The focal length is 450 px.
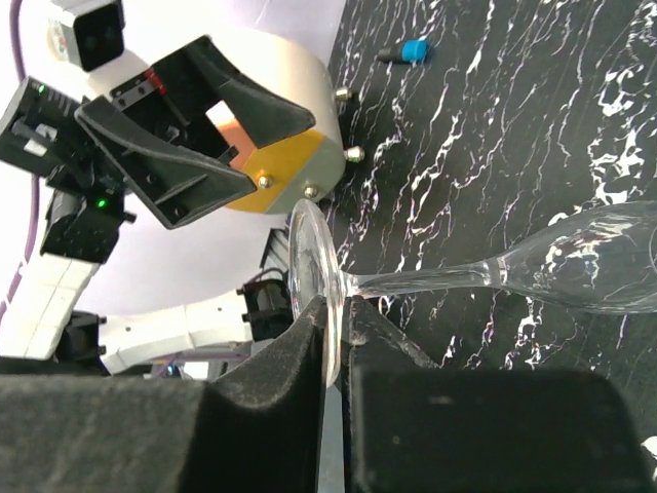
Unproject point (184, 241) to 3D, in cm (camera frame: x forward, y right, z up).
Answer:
(88.7, -27.8, 0.9)

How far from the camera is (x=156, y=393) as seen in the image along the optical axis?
3.3 centimetres

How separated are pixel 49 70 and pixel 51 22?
1.493 ft

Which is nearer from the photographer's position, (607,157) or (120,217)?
(607,157)

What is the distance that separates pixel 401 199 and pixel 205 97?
0.313m

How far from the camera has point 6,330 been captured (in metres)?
0.508

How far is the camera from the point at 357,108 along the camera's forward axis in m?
0.732

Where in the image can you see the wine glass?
(630, 257)

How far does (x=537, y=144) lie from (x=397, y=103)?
0.843ft

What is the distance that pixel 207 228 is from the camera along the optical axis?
0.895m

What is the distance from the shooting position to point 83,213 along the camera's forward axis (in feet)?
1.352

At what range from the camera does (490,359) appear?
17.86 inches

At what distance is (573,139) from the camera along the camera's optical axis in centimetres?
40.1

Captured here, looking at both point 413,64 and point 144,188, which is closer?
point 144,188

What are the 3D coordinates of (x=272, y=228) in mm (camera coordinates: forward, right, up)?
(961, -117, 38)

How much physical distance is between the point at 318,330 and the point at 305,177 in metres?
0.597

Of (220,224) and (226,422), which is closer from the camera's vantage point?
(226,422)

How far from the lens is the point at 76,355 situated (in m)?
0.577
